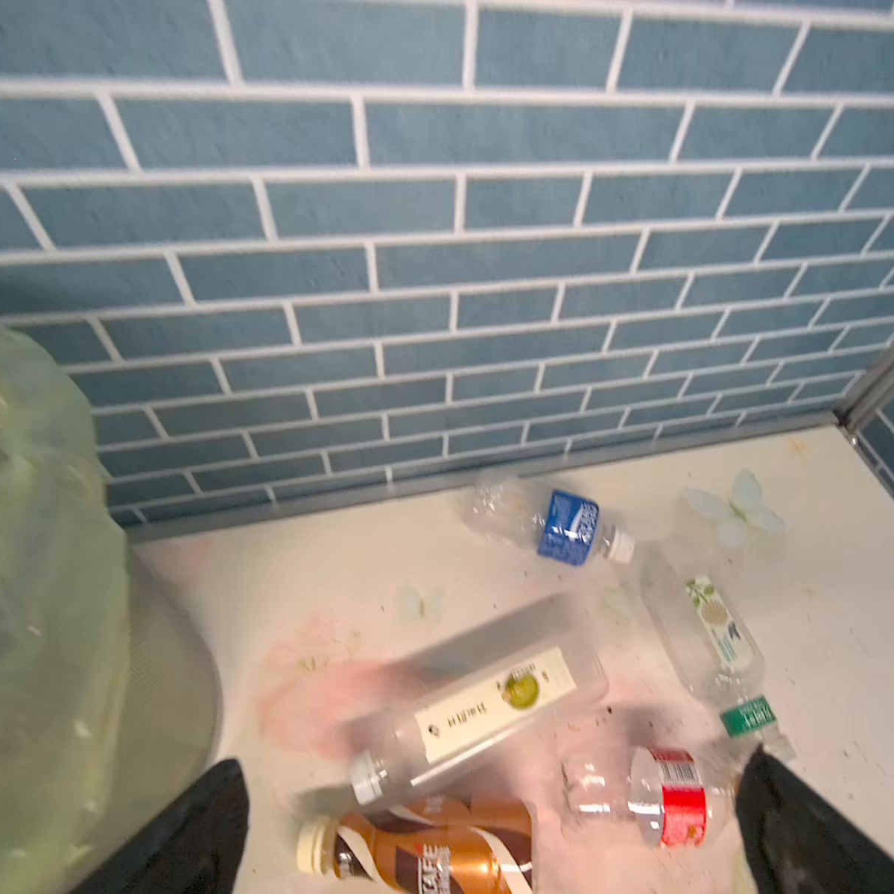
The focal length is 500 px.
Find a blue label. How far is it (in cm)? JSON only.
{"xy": [571, 519], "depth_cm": 47.2}
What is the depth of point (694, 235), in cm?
41.8
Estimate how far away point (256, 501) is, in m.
0.533
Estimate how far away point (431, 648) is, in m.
0.457
